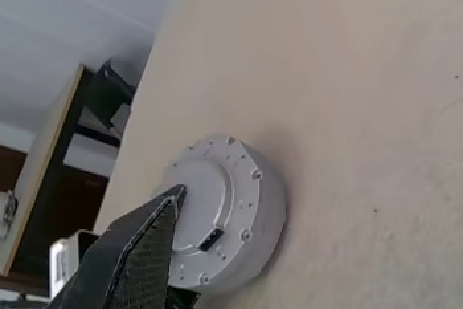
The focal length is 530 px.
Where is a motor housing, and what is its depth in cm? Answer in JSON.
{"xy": [244, 220], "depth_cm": 27.8}
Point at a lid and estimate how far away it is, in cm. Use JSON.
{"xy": [208, 196], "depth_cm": 29.6}
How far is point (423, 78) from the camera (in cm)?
24.9
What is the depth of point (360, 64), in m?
0.29
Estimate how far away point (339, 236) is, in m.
0.26
